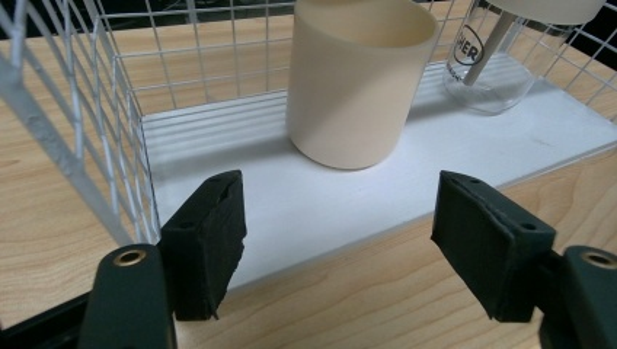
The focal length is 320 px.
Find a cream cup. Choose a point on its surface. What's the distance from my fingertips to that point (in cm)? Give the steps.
Where the fingertips would meet: pixel (335, 195), depth ≈ 11.4 cm
Cream cup: pixel (357, 76), depth ≈ 16.4 cm
Forward = object depth - fingertip depth = 16.4 - 11.4 = 5.0 cm
Right of the fingertips ≈ 1.6 cm
Down from the fingertips ≈ -5.9 cm
Straight-line distance = √(forward² + right² + down²) = √(5.0² + 1.6² + (-5.9)²) = 7.9 cm
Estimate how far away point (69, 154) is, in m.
0.074
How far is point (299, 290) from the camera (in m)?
0.181
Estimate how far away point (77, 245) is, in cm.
18.4
